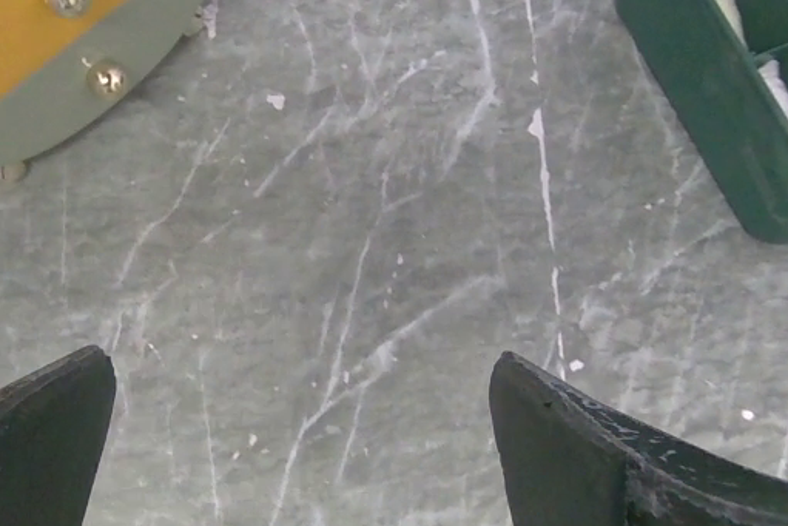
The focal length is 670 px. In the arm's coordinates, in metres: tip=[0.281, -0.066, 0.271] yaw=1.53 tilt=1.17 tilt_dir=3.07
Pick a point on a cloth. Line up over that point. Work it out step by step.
Cloth: pixel (770, 70)
Where the gripper would land: (281, 429)
Error right in the image: about 0.300 m
Error up in the image: about 0.221 m
Image right, in the arm's axes = (cos(yaw), sin(yaw)) = (cos(1.53), sin(1.53)) = (0.041, 0.999)
Image up, in the arm's axes = (-sin(yaw), cos(yaw)) = (-0.999, 0.041)
Move = error right * image right + error up * image up = 0.300 * (0.041, 0.999) + 0.221 * (-0.999, 0.041) = (-0.208, 0.309) m
New position = tip + move = (0.281, -0.066) + (-0.208, 0.309) = (0.073, 0.243) m
Length of the move = sqrt((-0.208)^2 + 0.309^2) = 0.372 m
Lined up before the move (within 0.02 m)? 0.372 >= 0.02, so no
